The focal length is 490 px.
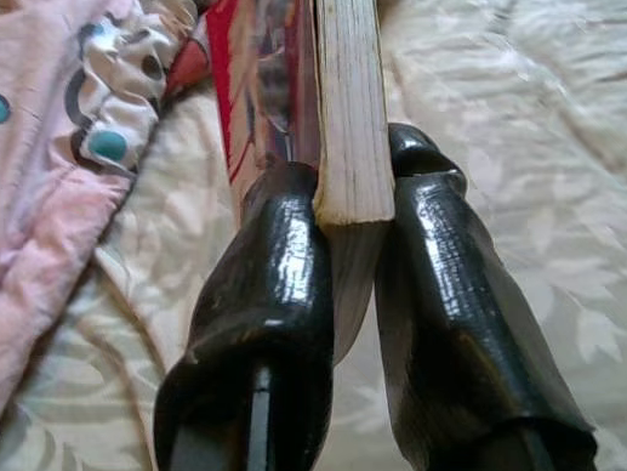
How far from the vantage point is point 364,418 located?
235 millimetres

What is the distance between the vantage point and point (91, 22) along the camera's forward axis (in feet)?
1.42

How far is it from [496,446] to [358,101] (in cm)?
5.5

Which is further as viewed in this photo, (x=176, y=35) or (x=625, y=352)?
(x=176, y=35)

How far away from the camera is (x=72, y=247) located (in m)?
0.31

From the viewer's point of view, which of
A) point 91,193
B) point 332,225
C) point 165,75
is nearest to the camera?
point 332,225

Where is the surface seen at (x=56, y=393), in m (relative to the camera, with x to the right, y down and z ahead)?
(-0.135, 0.083, 0.261)

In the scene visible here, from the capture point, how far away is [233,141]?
0.902 feet

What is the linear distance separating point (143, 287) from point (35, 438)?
94 mm

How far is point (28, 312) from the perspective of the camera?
277 mm

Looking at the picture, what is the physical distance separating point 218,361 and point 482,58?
1.487ft

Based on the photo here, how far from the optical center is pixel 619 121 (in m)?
0.38

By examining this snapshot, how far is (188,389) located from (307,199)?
0.03 meters

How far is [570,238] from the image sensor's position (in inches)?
12.00

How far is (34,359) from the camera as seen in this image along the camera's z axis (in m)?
0.27

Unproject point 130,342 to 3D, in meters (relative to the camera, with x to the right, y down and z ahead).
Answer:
(-0.103, 0.060, 0.276)

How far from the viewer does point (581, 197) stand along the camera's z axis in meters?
0.33

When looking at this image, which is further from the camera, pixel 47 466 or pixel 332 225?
pixel 47 466

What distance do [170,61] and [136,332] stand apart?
0.24 m

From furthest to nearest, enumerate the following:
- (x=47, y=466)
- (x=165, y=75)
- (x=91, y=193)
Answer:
(x=165, y=75) > (x=91, y=193) > (x=47, y=466)

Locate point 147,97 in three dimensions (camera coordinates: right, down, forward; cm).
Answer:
(-13.5, -11.1, 39.4)

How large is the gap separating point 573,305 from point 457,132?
0.17 metres

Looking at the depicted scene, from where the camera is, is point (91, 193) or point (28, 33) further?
point (28, 33)
